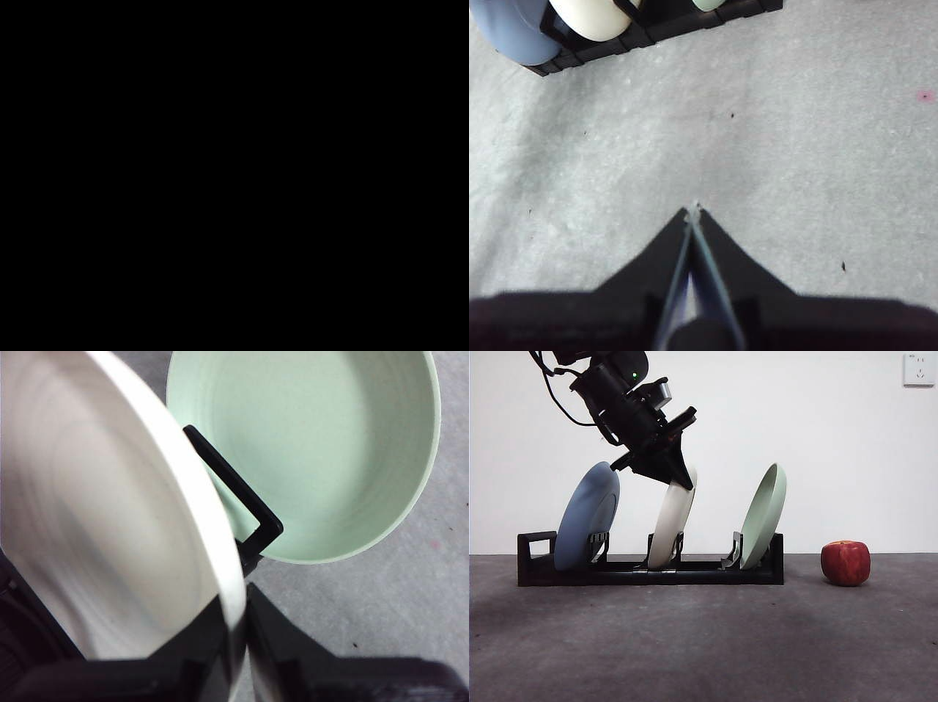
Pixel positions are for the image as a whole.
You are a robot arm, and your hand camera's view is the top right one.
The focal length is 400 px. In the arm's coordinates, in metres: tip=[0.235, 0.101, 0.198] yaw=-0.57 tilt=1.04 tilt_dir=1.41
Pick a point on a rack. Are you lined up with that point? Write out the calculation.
Rack: pixel (672, 12)
Going straight down, the gripper lands at: (852, 299)
Gap right in the picture ≈ -0.134 m
Gap up in the picture ≈ 0.323 m
Picture right, in the arm's axes = (cos(yaw), sin(yaw)) = (cos(-0.57), sin(-0.57)) = (0.842, -0.540)
Picture up, in the arm's axes = (-sin(yaw), cos(yaw)) = (0.540, 0.842)
Move = gap right × picture right + gap up × picture up = -0.134 × (0.842, -0.540) + 0.323 × (0.540, 0.842) = (0.062, 0.344) m
Goal = tip + move = (0.235, 0.101) + (0.062, 0.344) = (0.297, 0.445) m
Length of the move = √(0.062² + 0.344²) = 0.350 m
Lined up (within 0.02 m)? 0.350 ≥ 0.02, so no
